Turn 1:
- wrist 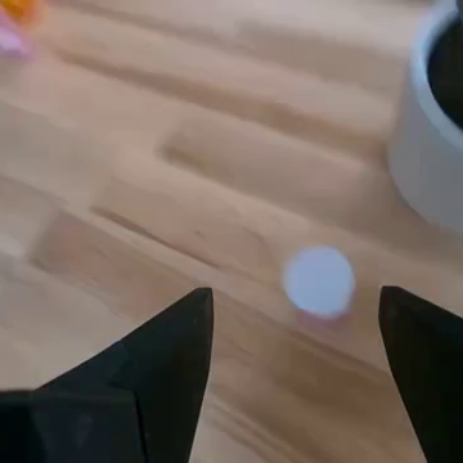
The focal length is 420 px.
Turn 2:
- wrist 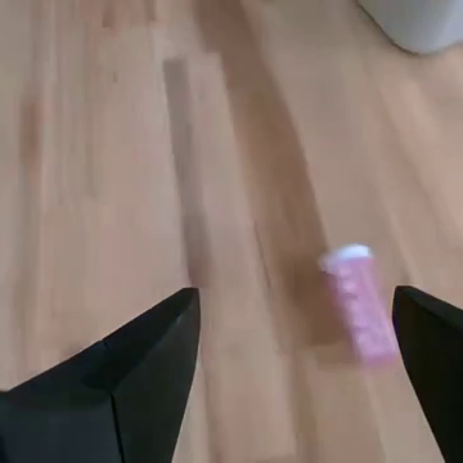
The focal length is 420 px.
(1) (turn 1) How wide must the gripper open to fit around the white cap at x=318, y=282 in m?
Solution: 0.037 m
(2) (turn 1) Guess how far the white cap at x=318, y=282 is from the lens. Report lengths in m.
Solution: 0.220 m
